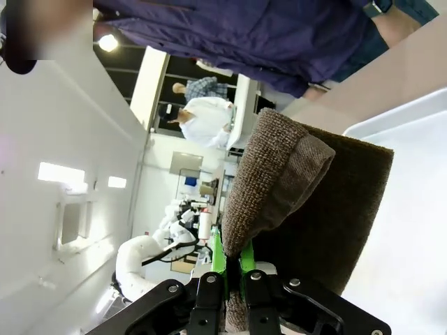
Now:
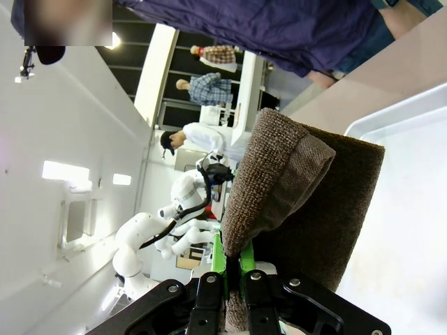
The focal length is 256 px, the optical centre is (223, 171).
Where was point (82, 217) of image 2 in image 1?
[78, 219]
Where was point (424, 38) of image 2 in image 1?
[419, 46]
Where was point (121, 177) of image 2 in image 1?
[117, 180]
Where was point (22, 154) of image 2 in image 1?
[18, 155]
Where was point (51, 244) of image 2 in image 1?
[46, 246]
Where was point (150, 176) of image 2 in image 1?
[145, 180]
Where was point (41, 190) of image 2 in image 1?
[37, 192]
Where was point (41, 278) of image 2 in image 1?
[36, 279]
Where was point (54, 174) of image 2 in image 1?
[49, 175]
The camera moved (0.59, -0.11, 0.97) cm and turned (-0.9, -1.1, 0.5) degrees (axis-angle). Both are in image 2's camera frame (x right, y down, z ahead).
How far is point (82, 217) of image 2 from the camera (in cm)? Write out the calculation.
In image 1: (78, 219)
Lens distortion: too large to triangulate
Estimated depth ≈ 293.2 cm
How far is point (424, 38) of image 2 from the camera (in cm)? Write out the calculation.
In image 1: (419, 46)
Lens distortion: too large to triangulate
Estimated depth ≈ 23.8 cm
